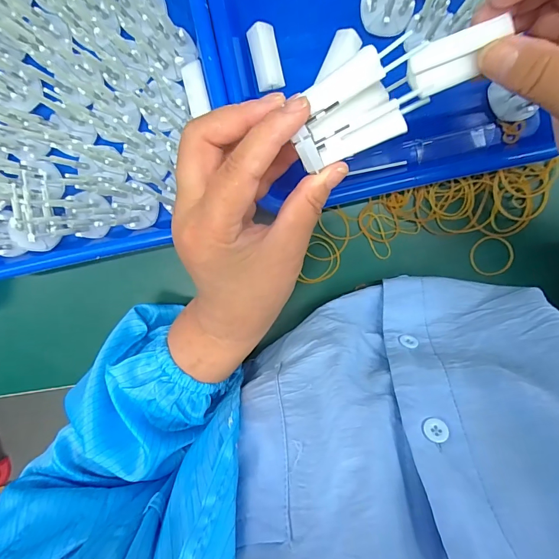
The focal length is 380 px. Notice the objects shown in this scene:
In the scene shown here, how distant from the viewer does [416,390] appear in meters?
0.217

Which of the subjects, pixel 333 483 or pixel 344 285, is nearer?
pixel 333 483

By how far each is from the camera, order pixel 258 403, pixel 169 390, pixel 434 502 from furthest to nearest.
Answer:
1. pixel 169 390
2. pixel 258 403
3. pixel 434 502

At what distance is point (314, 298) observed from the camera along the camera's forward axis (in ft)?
1.076

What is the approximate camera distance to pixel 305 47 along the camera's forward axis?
302 millimetres

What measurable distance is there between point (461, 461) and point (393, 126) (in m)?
0.170

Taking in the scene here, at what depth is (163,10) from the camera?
0.301 meters

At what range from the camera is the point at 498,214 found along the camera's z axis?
0.308 meters

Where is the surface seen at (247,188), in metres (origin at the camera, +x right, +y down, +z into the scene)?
(-0.015, -0.043, 0.182)

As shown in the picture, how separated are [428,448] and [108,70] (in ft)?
1.137

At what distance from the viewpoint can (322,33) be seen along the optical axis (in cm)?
29.8

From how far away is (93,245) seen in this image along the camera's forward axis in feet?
1.078

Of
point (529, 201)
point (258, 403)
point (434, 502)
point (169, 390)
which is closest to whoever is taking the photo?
point (434, 502)

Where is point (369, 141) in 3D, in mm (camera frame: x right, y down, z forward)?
(46, -71, 197)

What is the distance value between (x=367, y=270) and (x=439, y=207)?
7.6 cm

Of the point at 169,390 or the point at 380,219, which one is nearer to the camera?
the point at 169,390

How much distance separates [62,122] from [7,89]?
0.045 metres

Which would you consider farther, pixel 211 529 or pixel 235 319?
pixel 235 319

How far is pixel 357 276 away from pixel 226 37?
21.1 centimetres

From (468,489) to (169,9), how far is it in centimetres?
38.0

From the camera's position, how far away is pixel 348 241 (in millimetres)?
321

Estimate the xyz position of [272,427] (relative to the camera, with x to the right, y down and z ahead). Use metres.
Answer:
(-0.004, 0.079, 0.204)

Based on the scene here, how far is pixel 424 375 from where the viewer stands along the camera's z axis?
0.734 ft
